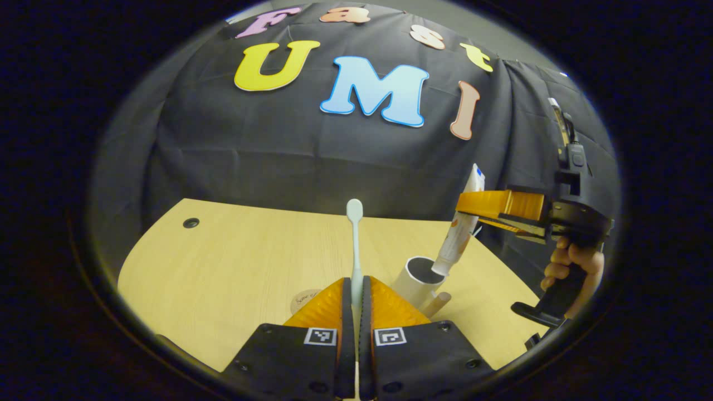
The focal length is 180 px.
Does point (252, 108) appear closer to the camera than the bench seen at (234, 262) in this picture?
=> no
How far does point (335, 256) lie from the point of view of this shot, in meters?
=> 0.432 meters, roughly.
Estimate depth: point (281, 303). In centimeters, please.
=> Around 25.7 centimeters.
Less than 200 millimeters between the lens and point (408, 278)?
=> no
